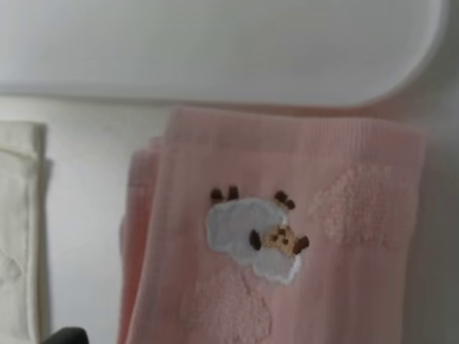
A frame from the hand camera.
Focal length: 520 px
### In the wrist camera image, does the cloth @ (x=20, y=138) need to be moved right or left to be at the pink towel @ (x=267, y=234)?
right

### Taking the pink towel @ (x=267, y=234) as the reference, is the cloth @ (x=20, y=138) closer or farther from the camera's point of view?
farther

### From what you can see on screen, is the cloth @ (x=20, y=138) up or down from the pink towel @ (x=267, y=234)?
up

